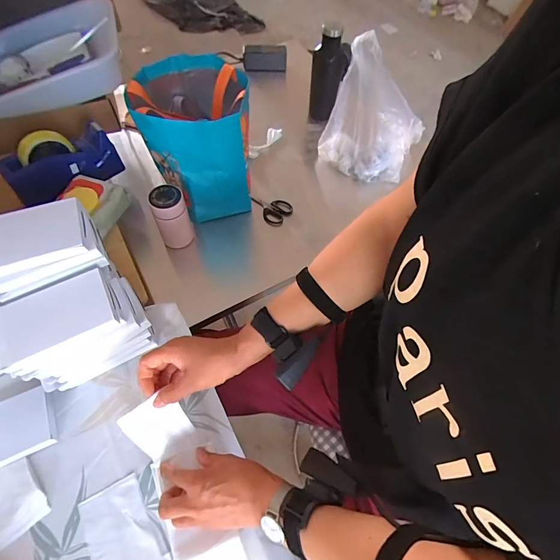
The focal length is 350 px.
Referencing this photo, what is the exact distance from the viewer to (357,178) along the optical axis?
2.877 ft

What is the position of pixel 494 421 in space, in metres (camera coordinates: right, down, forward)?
(0.127, 0.084, 0.209)

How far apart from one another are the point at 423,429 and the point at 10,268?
1.664 ft

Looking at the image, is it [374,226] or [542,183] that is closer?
[542,183]

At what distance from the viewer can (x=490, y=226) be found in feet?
0.695

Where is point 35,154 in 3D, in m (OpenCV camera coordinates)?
(-0.460, -0.235, 0.664)

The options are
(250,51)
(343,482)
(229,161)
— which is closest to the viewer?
(343,482)

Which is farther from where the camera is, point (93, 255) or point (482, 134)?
point (93, 255)

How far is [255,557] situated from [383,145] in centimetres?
80.9

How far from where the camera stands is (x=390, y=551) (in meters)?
0.306

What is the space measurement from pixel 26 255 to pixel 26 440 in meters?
0.262

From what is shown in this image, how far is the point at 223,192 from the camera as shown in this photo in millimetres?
732

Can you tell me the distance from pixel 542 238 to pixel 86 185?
2.441 ft

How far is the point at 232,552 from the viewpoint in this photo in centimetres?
44.6

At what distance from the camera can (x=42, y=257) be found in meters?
0.459

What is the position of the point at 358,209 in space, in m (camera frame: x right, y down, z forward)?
(0.190, -0.171, 0.857)

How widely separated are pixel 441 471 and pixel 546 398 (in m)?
0.108

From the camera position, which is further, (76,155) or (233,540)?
(76,155)

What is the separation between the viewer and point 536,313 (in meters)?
0.188

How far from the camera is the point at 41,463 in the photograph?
497 mm

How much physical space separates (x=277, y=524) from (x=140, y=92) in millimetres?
706

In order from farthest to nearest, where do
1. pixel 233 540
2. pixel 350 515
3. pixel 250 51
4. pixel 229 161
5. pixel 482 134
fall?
1. pixel 250 51
2. pixel 229 161
3. pixel 233 540
4. pixel 350 515
5. pixel 482 134

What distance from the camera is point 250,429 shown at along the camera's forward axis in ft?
3.348
